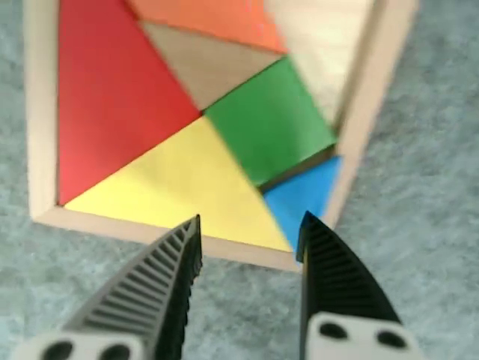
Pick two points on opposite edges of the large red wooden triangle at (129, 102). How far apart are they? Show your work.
Actual span ≈ 4.2 cm
Edge pixels: (58, 102), (191, 102)
Span in the image = 191 - 58 = 133 px
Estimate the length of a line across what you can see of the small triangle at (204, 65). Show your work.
Actual span ≈ 2.0 cm
Edge pixels: (195, 103), (212, 37)
Span in the image = sqrt((212 - 195)^2 + (103 - 37)^2) = 68 px
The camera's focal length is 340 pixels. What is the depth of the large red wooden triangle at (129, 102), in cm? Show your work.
Distance from the camera = focal length * actual span / span in the image = 340 * 4.2 / 133 = 10.7 cm
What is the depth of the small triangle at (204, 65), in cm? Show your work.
Distance from the camera = focal length * actual span / span in the image = 340 * 2.0 / 68 = 10.0 cm
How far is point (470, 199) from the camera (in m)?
0.132
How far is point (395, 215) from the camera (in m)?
0.135
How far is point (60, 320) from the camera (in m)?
0.171
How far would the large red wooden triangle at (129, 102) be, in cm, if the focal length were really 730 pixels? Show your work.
Distance from the camera = focal length * actual span / span in the image = 730 * 4.2 / 133 = 23.1 cm
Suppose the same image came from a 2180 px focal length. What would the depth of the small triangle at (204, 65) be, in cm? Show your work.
Distance from the camera = focal length * actual span / span in the image = 2180 * 2.0 / 68 = 64.1 cm
